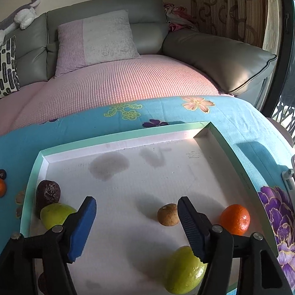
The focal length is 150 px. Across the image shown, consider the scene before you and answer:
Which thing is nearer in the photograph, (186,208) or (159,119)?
(186,208)

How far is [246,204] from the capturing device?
0.163 meters

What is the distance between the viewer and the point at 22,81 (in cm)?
62.1

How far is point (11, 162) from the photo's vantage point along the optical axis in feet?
0.739

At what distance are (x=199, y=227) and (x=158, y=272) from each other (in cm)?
9.8

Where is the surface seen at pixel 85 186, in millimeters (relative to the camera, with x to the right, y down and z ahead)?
(-86, 54, 192)

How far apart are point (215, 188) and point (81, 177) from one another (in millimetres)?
190

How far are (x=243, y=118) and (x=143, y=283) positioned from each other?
1.210 ft

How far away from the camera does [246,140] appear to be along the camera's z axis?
0.254 m

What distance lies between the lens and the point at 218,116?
12.02 inches

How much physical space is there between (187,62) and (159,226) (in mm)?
652

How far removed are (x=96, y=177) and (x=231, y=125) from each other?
279 mm

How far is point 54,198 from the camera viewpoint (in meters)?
0.159

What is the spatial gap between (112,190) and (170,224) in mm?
88

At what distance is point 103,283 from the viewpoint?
0.352 feet

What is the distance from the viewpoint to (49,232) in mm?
60

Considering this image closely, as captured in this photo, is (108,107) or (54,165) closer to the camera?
(54,165)

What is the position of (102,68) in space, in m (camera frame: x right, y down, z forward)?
(-0.168, -0.315, 0.519)

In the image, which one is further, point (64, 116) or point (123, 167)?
point (64, 116)

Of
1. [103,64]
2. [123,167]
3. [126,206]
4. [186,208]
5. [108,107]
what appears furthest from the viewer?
[103,64]

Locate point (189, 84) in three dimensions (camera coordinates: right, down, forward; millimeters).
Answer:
(133, -198, 430)

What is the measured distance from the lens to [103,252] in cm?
13.3

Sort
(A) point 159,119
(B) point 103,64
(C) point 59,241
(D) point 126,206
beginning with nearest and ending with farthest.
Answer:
(C) point 59,241 < (D) point 126,206 < (A) point 159,119 < (B) point 103,64
